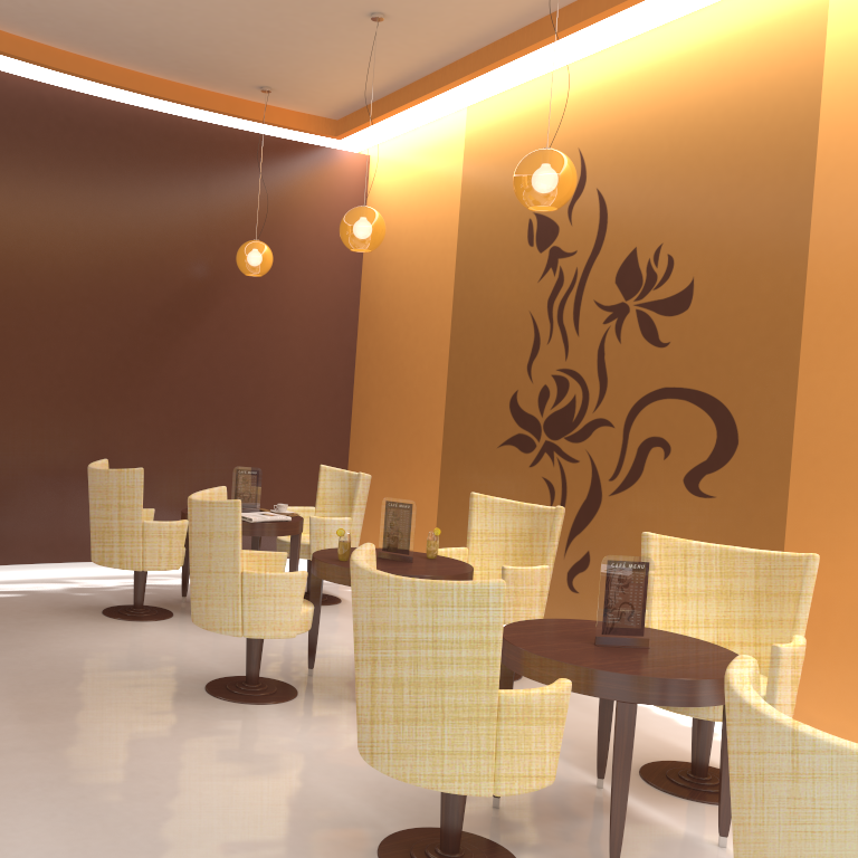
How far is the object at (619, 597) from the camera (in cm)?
366.4
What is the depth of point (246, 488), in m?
7.089
